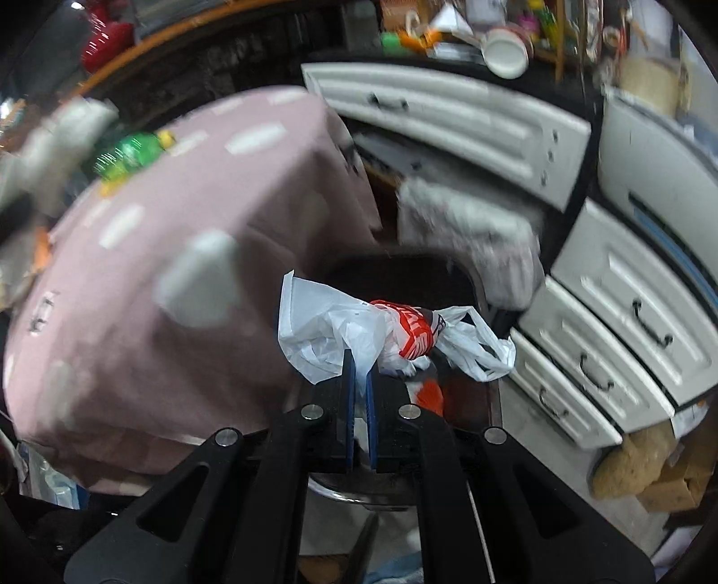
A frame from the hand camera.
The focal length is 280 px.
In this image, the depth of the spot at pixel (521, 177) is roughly 35.7 centimetres.
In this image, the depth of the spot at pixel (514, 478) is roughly 4.8 centimetres.
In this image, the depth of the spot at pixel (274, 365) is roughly 24.6 centimetres.
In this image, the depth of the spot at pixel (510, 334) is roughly 58.2 centimetres.
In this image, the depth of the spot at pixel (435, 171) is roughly 62.1 centimetres.
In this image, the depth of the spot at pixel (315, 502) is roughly 59.2 centimetres.
